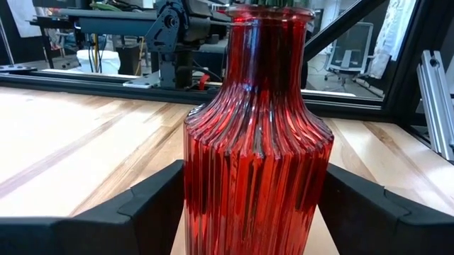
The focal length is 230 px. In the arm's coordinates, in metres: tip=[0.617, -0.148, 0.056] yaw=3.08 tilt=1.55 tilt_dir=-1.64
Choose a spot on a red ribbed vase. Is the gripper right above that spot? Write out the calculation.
Red ribbed vase: pixel (257, 163)
Where the gripper would land: below the picture
Gap right in the picture: about -0.004 m
Gap up in the picture: about -0.034 m (as if seen from straight overhead; perspective puts the point's pixel above the landing spot)
Picture right, in the arm's axes = (cos(yaw), sin(yaw)) = (cos(3.08), sin(3.08)) = (-0.998, 0.062)
Picture up, in the arm's axes = (-sin(yaw), cos(yaw)) = (-0.062, -0.998)
Move = gap right * picture right + gap up * picture up = -0.004 * (-0.998, 0.062) + (-0.034) * (-0.062, -0.998) = (0.006, 0.034) m
New position = tip + move = (0.617, -0.148) + (0.006, 0.034) = (0.623, -0.114) m
Length of the move = sqrt(0.006^2 + 0.034^2) = 0.035 m
Lined up (within 0.02 m)? 0.035 >= 0.02, so no
